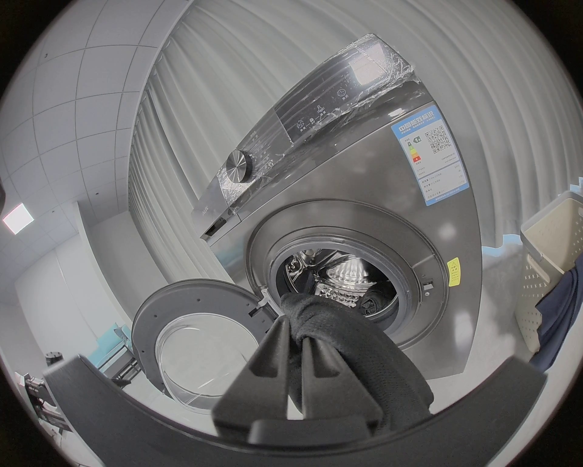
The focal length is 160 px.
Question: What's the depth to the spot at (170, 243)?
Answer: 188.8 centimetres.

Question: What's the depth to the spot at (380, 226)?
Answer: 21.3 centimetres.

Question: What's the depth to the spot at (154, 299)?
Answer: 29.6 centimetres.

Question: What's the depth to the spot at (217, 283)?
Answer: 37.8 centimetres.

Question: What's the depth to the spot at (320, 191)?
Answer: 22.5 centimetres.

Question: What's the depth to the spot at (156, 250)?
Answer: 247.1 centimetres.

